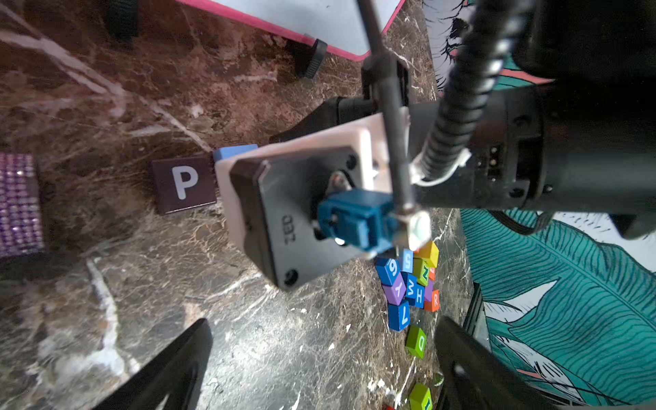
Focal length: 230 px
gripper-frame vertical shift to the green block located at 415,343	22.7 cm down
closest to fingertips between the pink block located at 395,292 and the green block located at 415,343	pink block
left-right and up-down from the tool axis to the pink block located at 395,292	9.2 cm right, 14.1 cm down
